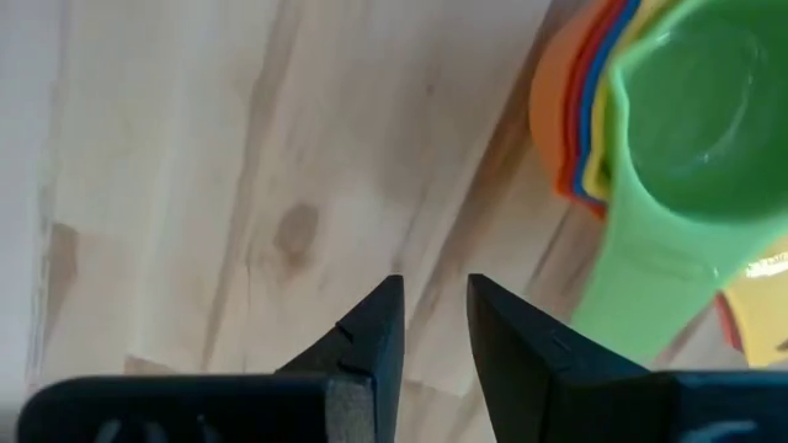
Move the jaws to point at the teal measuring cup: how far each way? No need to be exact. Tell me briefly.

Slide 76 mm right and 36 mm up.

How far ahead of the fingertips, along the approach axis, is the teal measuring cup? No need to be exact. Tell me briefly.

Looks like 23 mm.

